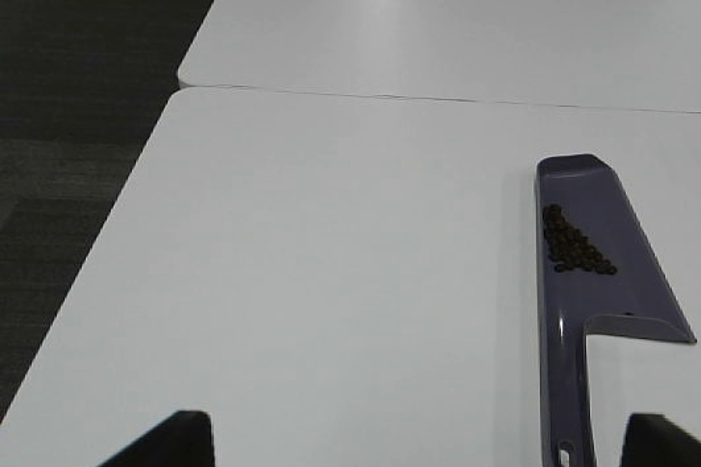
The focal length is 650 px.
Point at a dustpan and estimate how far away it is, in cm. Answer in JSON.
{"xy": [572, 381], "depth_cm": 42.8}
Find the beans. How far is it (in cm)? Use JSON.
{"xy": [572, 244], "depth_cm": 51.5}
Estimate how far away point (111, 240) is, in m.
0.504
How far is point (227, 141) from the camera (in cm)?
59.0
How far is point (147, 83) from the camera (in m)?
1.963
